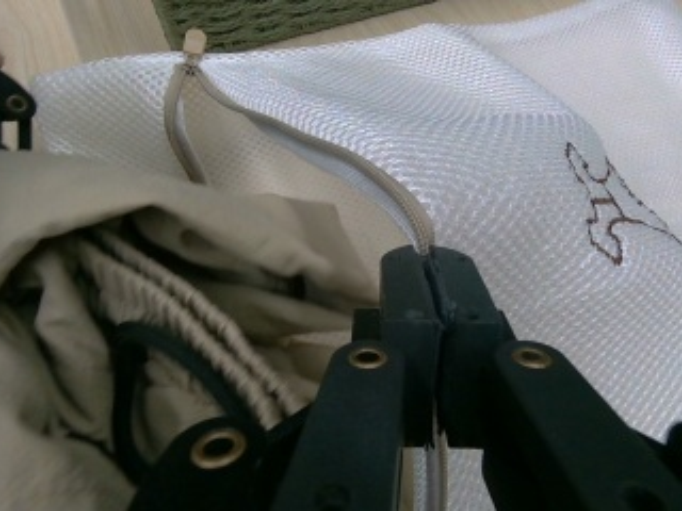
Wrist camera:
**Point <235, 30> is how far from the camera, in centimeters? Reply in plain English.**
Point <235, 30> has a depth from the camera of 31.8 cm.

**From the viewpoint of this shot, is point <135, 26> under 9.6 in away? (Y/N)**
N

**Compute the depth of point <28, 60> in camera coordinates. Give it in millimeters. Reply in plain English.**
From where the picture was taken, point <28, 60> is about 309 mm away.

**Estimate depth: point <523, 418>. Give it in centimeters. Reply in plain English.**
Along the camera's viewing axis, point <523, 418> is 6.0 cm out.

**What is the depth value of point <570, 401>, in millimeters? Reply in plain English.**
From the lens, point <570, 401> is about 60 mm away.

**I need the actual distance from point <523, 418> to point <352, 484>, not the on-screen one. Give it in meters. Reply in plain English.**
Between point <523, 418> and point <352, 484>, the distance is 0.025 m.

